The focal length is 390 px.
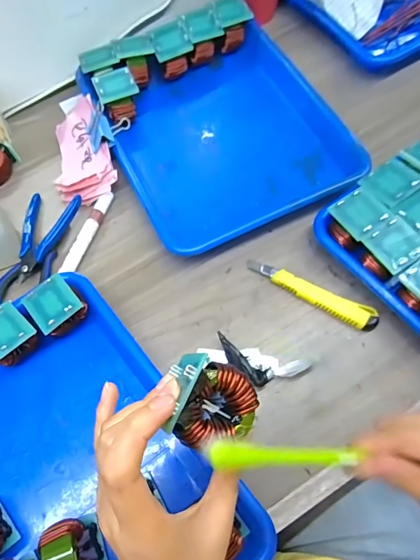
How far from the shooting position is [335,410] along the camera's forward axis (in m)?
0.355

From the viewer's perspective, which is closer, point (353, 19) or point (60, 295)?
point (60, 295)

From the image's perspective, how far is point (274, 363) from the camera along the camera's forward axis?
1.227ft

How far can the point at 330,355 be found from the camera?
0.381m

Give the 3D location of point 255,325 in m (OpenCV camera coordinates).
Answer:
(0.046, 0.050, 0.397)

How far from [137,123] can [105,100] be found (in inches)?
2.27

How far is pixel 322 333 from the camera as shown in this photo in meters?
0.393

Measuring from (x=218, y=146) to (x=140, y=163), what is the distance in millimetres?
107

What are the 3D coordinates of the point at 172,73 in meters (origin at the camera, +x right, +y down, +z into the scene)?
(-0.052, -0.263, 0.559)

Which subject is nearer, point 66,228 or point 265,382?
point 265,382

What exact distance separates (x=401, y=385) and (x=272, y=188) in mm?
264

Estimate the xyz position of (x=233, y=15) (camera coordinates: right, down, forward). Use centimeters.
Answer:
(2.7, -32.9, 56.3)

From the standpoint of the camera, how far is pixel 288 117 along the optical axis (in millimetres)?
538

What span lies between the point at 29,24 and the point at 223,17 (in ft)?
0.785

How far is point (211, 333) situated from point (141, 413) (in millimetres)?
245

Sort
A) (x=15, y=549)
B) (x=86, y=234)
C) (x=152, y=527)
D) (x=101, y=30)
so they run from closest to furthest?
(x=152, y=527)
(x=15, y=549)
(x=86, y=234)
(x=101, y=30)

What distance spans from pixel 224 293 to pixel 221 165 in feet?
0.666

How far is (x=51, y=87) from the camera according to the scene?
21.48 inches

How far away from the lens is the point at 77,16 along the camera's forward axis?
0.522 m

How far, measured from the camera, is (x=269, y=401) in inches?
14.16

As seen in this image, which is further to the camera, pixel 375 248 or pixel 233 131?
pixel 233 131

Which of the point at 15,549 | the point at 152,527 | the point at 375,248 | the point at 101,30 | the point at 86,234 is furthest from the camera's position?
the point at 101,30

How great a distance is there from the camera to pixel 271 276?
42.0 centimetres
